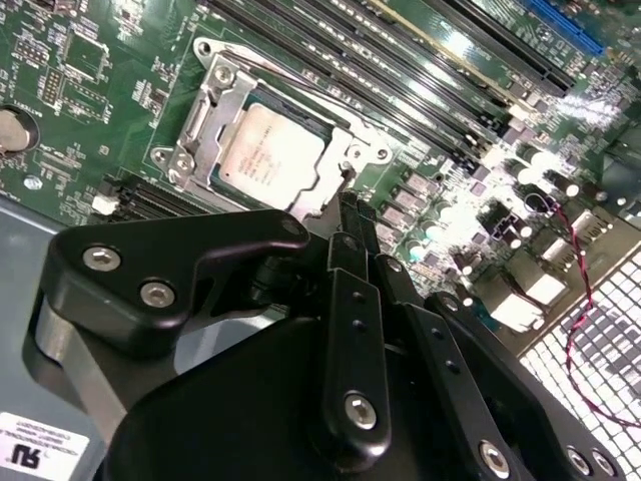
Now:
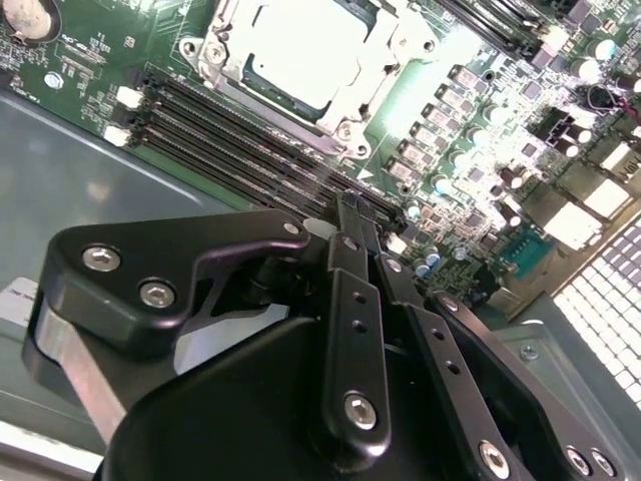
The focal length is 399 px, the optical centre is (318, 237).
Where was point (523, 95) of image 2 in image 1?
[470, 193]
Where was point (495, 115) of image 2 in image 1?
[445, 211]
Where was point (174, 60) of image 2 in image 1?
[146, 166]
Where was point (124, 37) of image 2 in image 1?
[99, 146]
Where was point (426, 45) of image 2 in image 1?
[379, 153]
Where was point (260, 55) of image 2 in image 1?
[226, 165]
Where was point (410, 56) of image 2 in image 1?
[365, 163]
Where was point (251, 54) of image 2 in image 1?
[217, 164]
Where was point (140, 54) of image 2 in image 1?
[114, 161]
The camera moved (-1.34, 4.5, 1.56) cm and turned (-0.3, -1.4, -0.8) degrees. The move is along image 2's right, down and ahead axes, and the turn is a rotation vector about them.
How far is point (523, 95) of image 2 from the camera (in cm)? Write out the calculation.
In image 1: (470, 193)
Lens distortion: small
With the camera's turn undone = (470, 193) rotated by (0.3, 1.4, 0.8) degrees = (482, 193)
Parallax in y = 193 - 95 = 98 px
Pixels from centre = 193 - 237 = -44 px
Depth = (focal length * move down - pixels from centre * move ahead) / parallax = (399 * 4.5 - (-44) * 1.56) / 98 = (1795.5 - (-68.64)) / 98 = 1864.14 / 98 = 19.0 cm
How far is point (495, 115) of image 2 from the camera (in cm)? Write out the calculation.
In image 1: (445, 211)
Lens distortion: small
With the camera's turn undone = (445, 211) rotated by (0.3, 1.4, 0.8) degrees = (456, 211)
Parallax in y = 211 - 115 = 96 px
Pixels from centre = 211 - 237 = -26 px
Depth = (focal length * move down - pixels from centre * move ahead) / parallax = (399 * 4.5 - (-26) * 1.56) / 96 = (1795.5 - (-40.56)) / 96 = 1836.06 / 96 = 19.1 cm
